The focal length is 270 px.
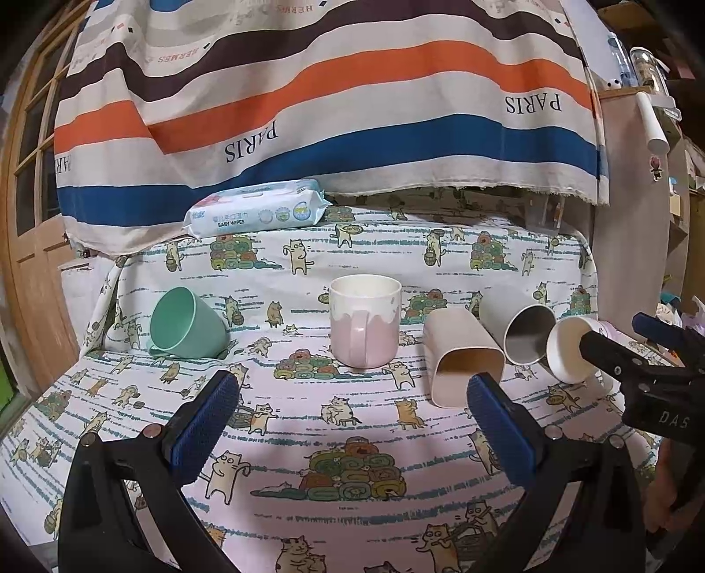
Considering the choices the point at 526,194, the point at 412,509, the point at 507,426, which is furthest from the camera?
the point at 526,194

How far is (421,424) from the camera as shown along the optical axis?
0.713ft

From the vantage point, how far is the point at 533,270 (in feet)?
1.376

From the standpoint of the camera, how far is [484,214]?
0.488m

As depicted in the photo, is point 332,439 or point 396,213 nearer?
point 332,439

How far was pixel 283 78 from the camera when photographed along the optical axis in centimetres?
34.1

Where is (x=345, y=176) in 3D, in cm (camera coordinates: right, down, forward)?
(-1.0, -19.2, 41.1)

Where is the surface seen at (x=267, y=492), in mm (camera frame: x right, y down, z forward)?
(-60, 141, 149)

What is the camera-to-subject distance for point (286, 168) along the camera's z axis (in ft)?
1.343

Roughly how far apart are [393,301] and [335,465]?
0.170 metres

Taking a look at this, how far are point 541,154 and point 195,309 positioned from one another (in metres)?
0.579

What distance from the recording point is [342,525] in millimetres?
127

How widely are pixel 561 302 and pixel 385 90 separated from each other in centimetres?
51.6

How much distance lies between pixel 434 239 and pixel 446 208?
0.551ft

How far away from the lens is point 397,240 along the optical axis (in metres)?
0.374

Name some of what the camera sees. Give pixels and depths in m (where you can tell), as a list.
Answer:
- pink-and-white mug (365,320): 0.269 m
- white-and-lilac mug (573,347): 0.247 m
- wooden door (31,246)
- beige squarish cup (464,358): 0.284 m
- hanging striped cloth (331,97): 0.340 m
- grey cup (521,324): 0.338 m

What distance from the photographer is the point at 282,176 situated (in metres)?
0.416

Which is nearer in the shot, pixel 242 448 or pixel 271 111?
pixel 242 448
